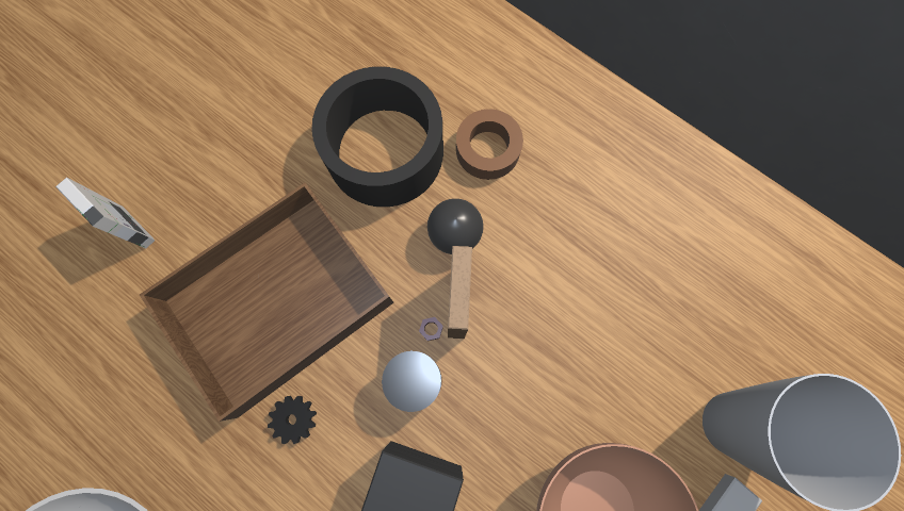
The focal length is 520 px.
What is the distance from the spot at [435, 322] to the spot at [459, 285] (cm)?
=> 8 centimeters
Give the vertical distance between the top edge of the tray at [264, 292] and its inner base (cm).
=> 3 centimeters
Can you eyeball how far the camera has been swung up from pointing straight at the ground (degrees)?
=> 13°
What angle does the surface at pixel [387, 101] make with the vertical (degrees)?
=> 0°
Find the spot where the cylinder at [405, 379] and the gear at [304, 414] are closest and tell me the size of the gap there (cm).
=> 6 centimeters
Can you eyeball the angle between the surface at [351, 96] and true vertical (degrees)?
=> 0°
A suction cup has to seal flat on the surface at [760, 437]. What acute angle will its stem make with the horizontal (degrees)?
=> 6°
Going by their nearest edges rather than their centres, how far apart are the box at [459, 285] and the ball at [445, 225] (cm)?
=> 1 centimeter
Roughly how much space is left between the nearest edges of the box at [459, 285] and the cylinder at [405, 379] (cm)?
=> 2 centimeters
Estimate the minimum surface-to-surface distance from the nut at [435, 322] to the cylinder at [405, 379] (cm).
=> 1 centimeter
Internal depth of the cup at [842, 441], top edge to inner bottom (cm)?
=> 10 centimeters
